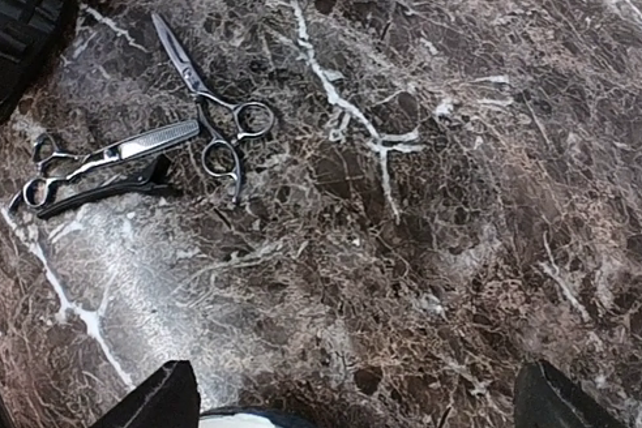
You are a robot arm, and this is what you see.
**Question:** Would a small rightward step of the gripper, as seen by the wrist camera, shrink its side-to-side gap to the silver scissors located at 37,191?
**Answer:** no

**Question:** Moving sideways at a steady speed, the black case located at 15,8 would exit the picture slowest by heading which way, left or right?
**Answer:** right

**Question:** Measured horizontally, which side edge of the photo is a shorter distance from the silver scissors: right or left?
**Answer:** left

